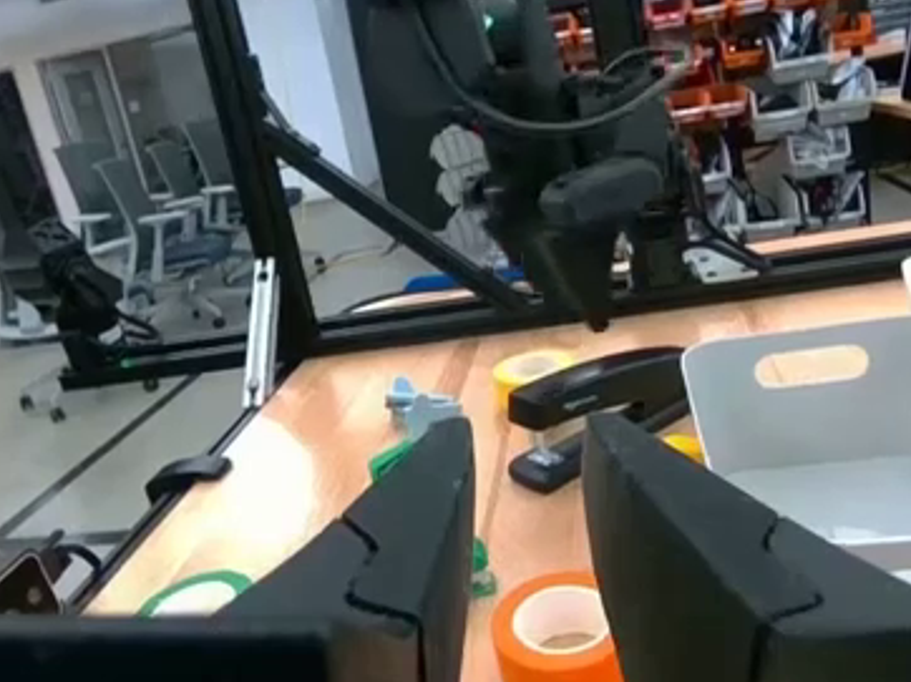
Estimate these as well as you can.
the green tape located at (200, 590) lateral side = left
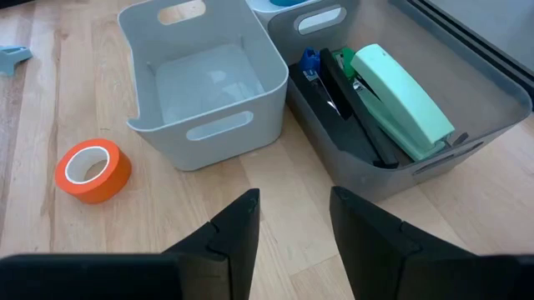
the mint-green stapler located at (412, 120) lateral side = right
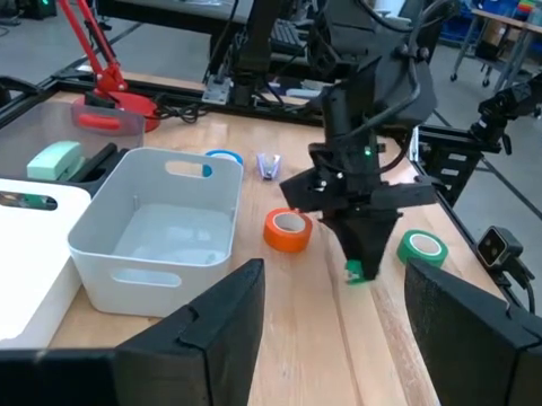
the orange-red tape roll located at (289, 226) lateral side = left
